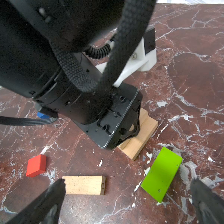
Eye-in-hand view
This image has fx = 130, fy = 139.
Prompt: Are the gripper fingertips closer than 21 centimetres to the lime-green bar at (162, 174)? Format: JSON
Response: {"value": true}

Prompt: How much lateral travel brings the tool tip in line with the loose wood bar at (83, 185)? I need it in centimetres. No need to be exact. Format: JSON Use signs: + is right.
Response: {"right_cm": -7}

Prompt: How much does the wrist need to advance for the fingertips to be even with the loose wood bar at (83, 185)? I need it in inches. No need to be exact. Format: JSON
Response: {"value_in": 3}

